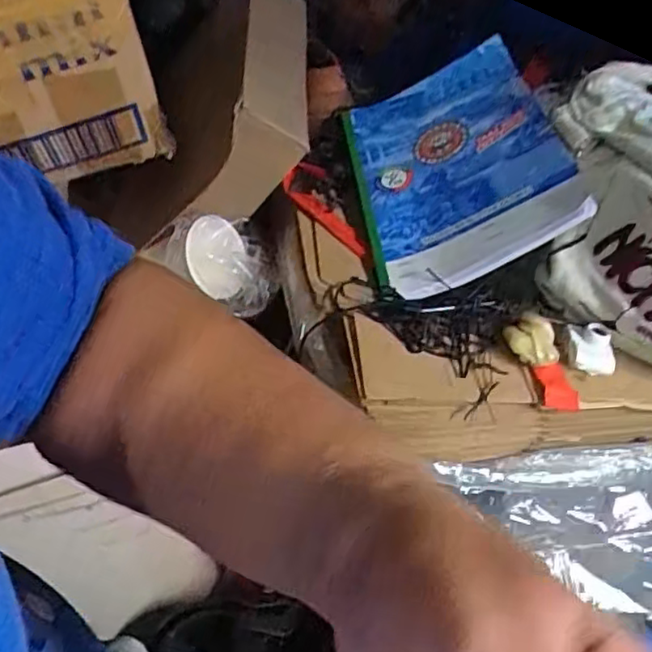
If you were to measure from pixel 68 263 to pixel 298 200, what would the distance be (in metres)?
0.330

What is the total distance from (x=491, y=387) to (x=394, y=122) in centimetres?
28.1

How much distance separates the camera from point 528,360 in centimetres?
45.0

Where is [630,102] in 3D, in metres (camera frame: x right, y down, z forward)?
(0.223, -0.164, 0.474)

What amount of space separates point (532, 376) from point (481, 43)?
1.005 ft

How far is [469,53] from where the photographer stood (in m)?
0.568

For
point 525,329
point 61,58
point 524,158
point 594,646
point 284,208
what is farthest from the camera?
point 284,208

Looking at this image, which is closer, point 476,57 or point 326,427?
point 326,427

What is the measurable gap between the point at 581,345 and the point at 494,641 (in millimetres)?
366

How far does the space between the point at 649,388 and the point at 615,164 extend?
16.3 cm

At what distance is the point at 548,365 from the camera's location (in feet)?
1.477

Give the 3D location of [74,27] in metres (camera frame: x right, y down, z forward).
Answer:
(-0.157, -0.186, 0.403)

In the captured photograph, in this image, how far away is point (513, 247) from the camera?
1.551ft

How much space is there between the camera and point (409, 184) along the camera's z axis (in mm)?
545

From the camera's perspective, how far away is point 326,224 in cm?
55.7

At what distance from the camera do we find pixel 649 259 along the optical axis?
0.441 meters

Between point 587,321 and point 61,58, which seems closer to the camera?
point 61,58

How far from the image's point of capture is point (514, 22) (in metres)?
0.535

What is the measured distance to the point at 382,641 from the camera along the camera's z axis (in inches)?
6.28

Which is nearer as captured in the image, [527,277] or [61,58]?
[61,58]

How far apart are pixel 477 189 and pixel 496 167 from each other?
2.2cm

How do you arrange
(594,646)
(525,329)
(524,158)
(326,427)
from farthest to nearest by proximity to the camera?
1. (524,158)
2. (525,329)
3. (326,427)
4. (594,646)

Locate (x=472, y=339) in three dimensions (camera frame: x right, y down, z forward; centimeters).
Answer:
(10.7, 1.0, 46.9)
